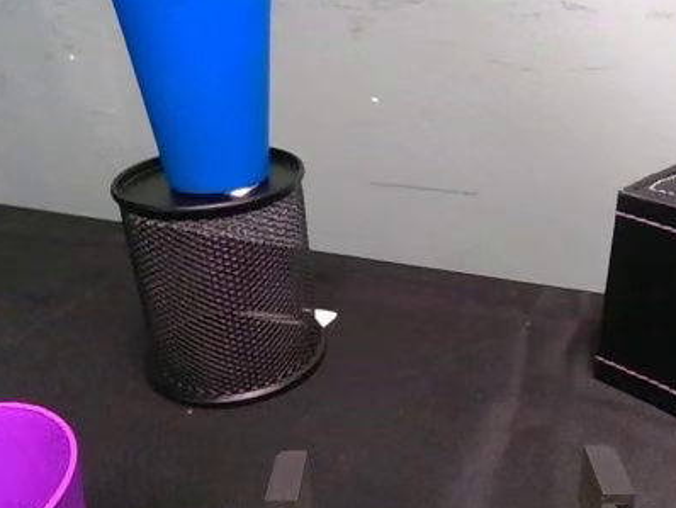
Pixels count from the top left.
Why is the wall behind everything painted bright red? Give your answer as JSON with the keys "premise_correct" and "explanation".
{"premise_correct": false, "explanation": "The wall isn't red; it is a light grey with a few marks on it."}
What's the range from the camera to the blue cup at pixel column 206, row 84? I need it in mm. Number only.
265
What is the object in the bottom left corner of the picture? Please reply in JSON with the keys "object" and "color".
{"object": "round, cup-like container, only partly in view", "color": "bright purple"}
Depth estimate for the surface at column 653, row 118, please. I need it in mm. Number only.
572
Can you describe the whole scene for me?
A black surface sits against a plain grey wall, with a black mesh holder standing on it and a blue cup resting on top of that. A purple rounded container is partly visible at the lower left, and a black box-like object with light stitching is at the right edge. Two dark gripper fingertips poke in along the bottom of the view.
